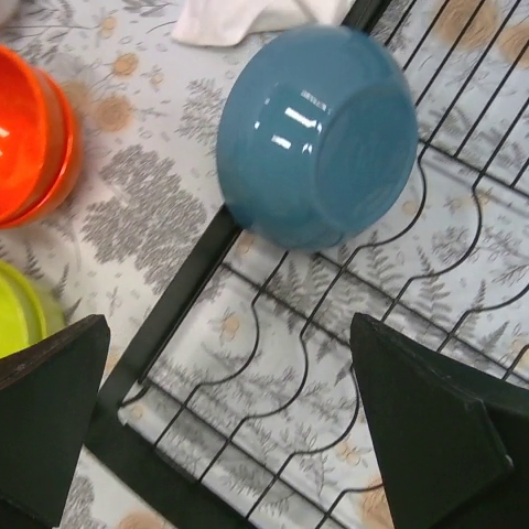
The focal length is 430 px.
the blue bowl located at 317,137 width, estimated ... 100 mm
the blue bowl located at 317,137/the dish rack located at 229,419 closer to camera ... the blue bowl
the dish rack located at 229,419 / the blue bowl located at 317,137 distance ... 193 mm
